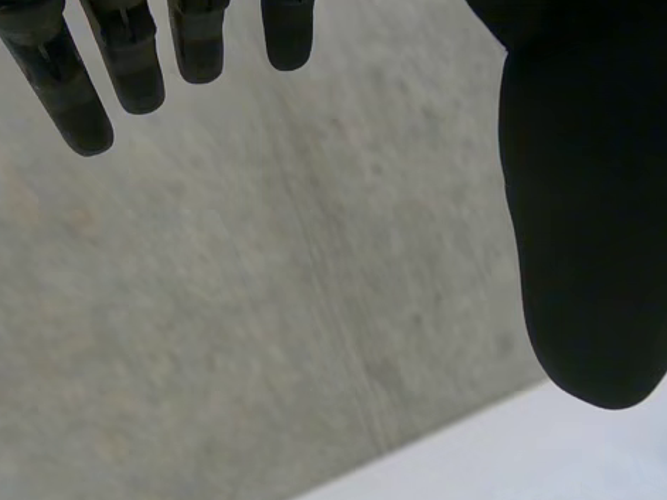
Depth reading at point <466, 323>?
about 745 mm
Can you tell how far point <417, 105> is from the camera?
about 733 mm
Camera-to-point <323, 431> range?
about 683 mm
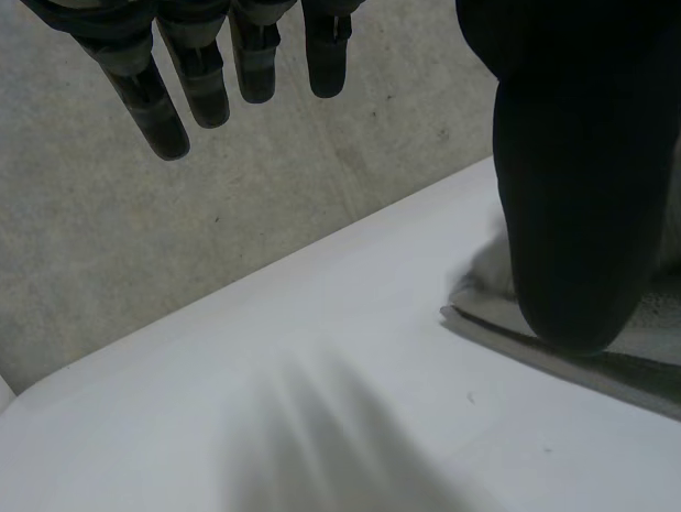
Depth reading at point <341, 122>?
about 704 mm
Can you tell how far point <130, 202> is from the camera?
about 620 mm
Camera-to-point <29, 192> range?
about 578 mm
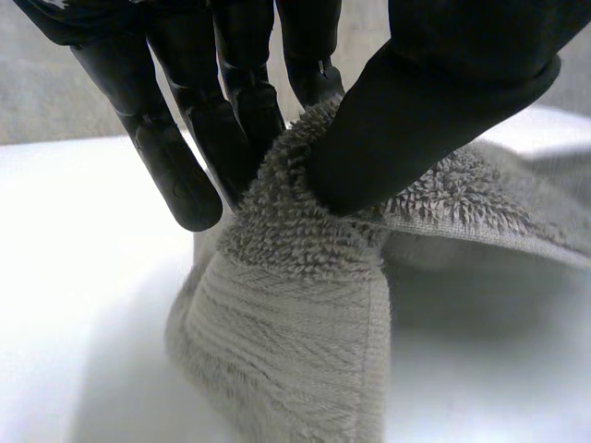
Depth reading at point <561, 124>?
about 724 mm
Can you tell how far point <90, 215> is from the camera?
about 402 mm
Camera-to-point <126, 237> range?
about 365 mm
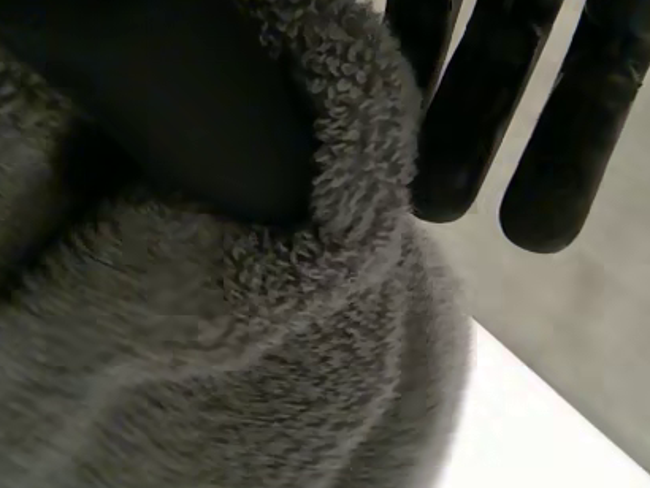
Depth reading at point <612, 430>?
about 568 mm
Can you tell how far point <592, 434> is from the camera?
about 551 mm
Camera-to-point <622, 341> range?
about 570 mm
